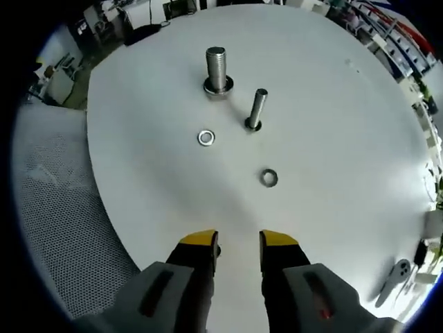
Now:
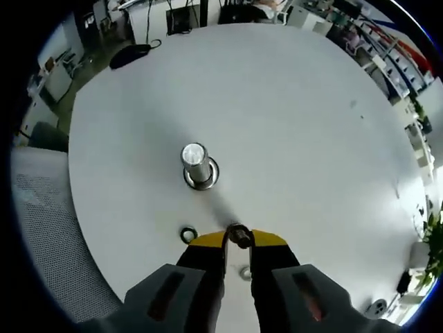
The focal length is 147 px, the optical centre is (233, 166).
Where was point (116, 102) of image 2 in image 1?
[137, 62]
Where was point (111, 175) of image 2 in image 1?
[133, 106]
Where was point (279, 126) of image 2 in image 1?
[280, 64]
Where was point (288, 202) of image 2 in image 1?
[296, 112]
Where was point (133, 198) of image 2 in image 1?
[154, 116]
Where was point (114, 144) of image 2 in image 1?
[138, 86]
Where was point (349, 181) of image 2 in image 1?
[351, 111]
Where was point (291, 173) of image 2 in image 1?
[295, 93]
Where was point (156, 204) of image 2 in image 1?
[176, 115]
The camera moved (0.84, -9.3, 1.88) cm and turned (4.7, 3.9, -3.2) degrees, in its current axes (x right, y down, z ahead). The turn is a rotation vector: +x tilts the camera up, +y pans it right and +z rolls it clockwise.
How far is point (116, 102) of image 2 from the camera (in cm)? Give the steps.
In image 1: (137, 62)
Lens distortion: too large to triangulate
Depth: about 17.3 cm
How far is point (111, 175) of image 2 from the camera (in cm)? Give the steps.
In image 1: (133, 106)
Lens distortion: too large to triangulate
Depth: about 14.0 cm
